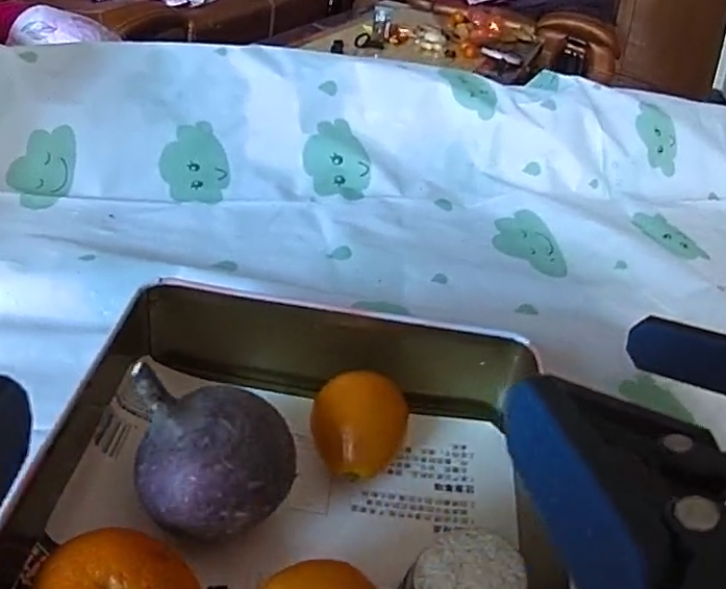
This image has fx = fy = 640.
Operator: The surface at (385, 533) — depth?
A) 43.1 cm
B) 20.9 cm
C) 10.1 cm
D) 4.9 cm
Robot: B
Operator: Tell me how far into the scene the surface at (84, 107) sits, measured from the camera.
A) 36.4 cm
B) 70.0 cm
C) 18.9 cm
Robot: A
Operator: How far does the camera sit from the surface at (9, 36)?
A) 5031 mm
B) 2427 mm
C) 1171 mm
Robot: C
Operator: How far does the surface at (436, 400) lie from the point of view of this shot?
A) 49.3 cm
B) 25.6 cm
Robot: B
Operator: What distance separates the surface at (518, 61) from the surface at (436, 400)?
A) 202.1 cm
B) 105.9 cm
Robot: A
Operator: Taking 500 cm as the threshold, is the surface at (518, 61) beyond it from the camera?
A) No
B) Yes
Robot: A
